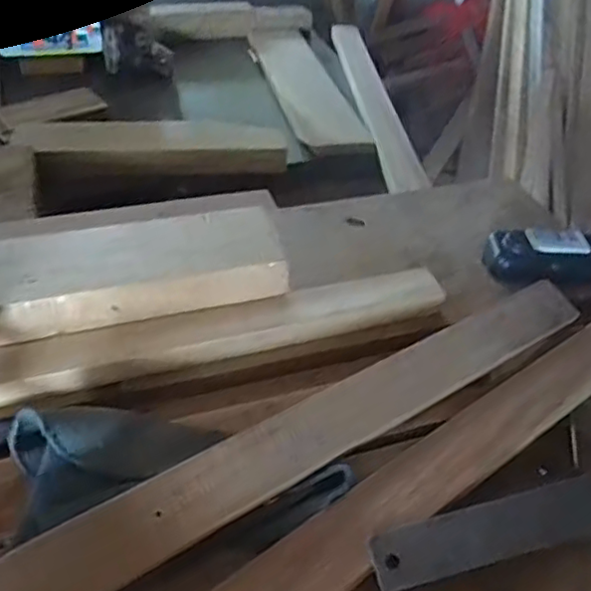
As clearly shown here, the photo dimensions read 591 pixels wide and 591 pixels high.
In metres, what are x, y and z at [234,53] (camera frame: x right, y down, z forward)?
(-0.104, -0.412, 1.074)

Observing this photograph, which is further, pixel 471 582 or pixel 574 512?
pixel 574 512

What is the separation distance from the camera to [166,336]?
440 millimetres

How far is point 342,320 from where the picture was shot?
46.8 centimetres

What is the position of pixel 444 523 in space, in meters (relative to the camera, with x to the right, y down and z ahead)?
(0.080, 0.124, 0.342)

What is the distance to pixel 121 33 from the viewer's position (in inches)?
37.89

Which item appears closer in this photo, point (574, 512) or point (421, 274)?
point (574, 512)

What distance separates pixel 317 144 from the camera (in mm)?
837

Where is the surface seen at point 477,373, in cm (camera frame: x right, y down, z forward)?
(12.6, 5.4, 44.0)

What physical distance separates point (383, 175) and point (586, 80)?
56.75 inches

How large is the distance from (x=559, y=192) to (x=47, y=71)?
159.9cm

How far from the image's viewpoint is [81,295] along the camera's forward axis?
41.8 cm

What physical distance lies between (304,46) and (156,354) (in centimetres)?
80.3

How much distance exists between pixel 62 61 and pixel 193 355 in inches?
28.76

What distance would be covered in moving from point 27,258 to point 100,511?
0.196 m

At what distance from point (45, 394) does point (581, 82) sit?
6.304ft

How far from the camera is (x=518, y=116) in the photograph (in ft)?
6.375

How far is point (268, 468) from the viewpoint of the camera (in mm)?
361

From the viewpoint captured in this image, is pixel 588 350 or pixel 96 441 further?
pixel 588 350

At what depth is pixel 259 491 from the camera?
0.355 meters

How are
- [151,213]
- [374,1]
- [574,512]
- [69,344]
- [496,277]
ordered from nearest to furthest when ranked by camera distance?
[574,512]
[69,344]
[496,277]
[151,213]
[374,1]

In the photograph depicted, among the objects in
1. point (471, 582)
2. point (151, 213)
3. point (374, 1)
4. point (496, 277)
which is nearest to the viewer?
point (471, 582)

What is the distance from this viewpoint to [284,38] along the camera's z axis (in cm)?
109.6
